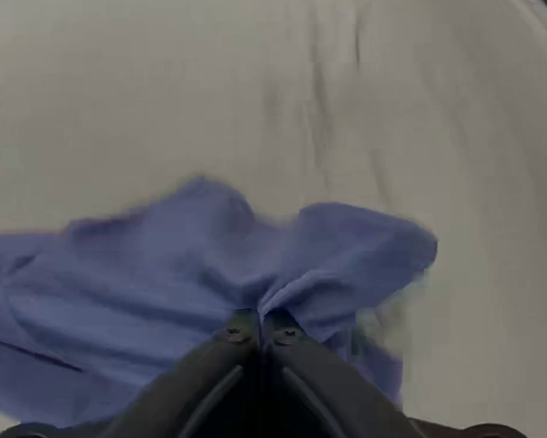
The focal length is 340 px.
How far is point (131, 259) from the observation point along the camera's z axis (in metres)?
0.226

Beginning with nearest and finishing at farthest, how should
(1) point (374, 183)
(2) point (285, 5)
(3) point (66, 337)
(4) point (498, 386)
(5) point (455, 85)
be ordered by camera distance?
(4) point (498, 386), (3) point (66, 337), (1) point (374, 183), (5) point (455, 85), (2) point (285, 5)

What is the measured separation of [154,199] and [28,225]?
0.137 metres

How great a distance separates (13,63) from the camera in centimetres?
44.1

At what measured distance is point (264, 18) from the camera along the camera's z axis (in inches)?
15.48

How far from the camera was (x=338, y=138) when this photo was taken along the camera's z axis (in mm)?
278

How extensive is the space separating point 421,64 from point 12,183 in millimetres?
472

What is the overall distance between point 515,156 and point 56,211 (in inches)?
16.62

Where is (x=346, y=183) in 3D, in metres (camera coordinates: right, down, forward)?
(0.057, -0.026, 0.255)

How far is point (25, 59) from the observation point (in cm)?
44.0

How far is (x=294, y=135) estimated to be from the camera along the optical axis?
0.932 feet

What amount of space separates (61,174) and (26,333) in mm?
162

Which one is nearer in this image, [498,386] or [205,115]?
[498,386]

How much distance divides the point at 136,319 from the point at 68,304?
2.33 inches

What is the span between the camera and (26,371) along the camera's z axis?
0.645ft

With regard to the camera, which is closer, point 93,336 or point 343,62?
point 93,336

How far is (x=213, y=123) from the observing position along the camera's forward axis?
0.990 feet

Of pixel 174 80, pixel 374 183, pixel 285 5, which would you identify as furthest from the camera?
pixel 285 5

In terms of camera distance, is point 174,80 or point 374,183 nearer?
point 374,183

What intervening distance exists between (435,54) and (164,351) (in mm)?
394

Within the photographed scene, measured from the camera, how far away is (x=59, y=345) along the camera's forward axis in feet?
0.660

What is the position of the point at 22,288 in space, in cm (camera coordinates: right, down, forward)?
(-20.2, 6.3, 22.2)

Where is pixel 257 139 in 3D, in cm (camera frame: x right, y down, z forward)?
(-1.4, -6.9, 28.6)
